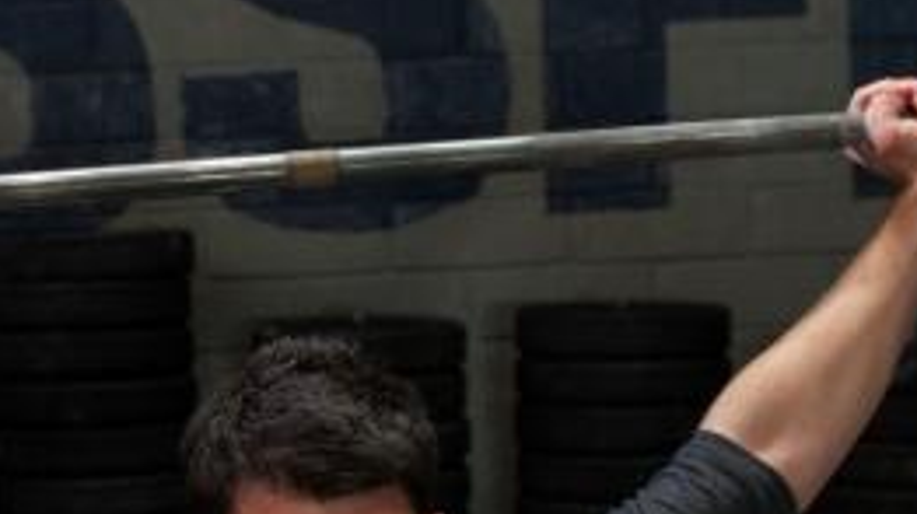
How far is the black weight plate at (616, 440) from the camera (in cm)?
458.2
